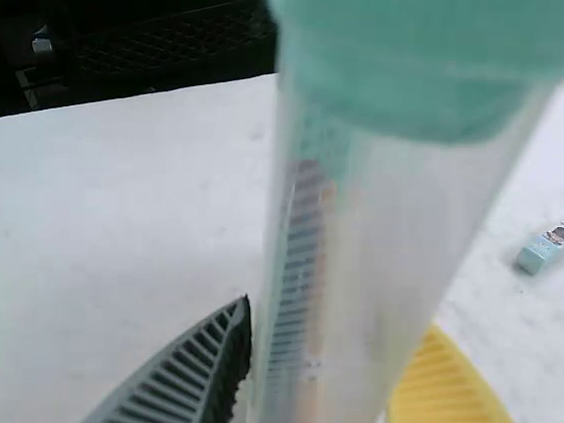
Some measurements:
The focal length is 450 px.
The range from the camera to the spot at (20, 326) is 26.5 centimeters.
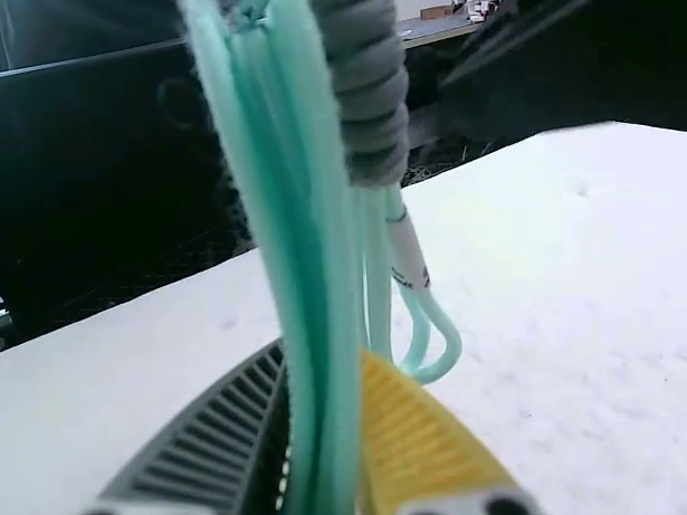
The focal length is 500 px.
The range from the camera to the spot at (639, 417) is 26.9 centimeters.
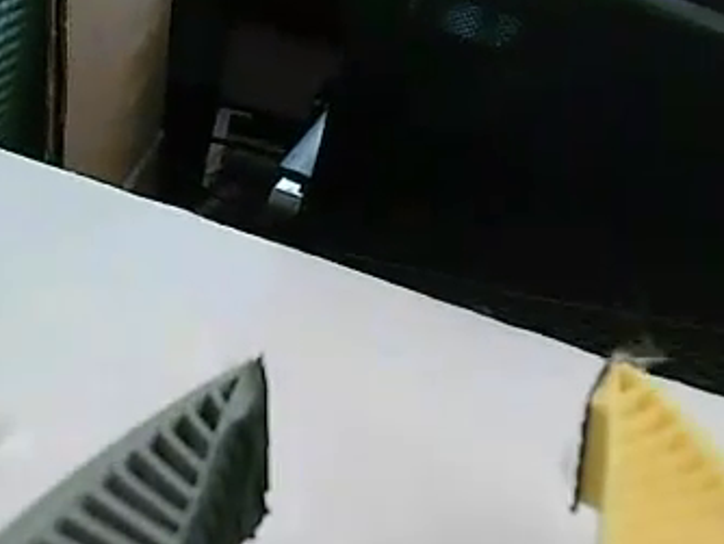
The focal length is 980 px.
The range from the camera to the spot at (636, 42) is 70.2 centimeters.
